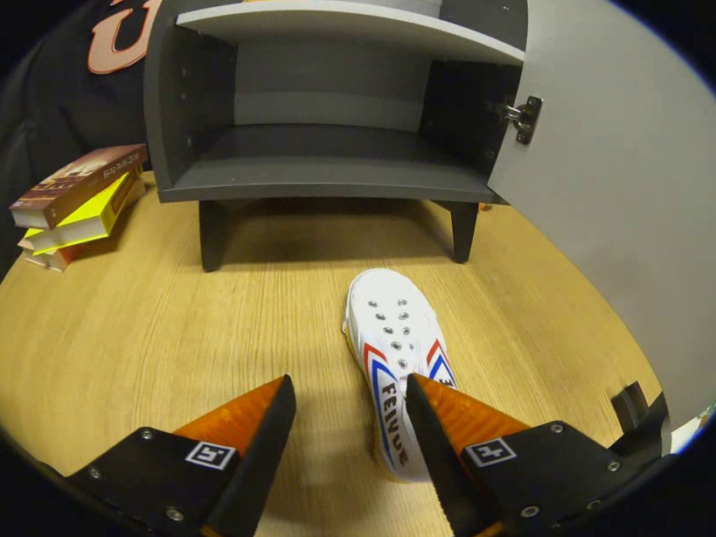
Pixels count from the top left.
the dark shoe cabinet seen at (328,175) ↔ the wooden desk seen at (135,341) distance ... 25.7 centimetres.
the wooden desk seen at (135,341) observed depth ... 20.5 centimetres.
farther of the dark shoe cabinet seen at (328,175) and pixel (238,428) ... The dark shoe cabinet seen at (328,175).
deeper of pixel (136,238) and pixel (327,106) ... Pixel (327,106).
pixel (234,271) camera range ... 29.4 centimetres.
viewer distance to pixel (533,376) ... 23.7 centimetres.
pixel (136,238) distance from pixel (327,106) ... 36.8 centimetres.
3D dist pixel (533,376) to pixel (234,271) ... 34.6 centimetres.
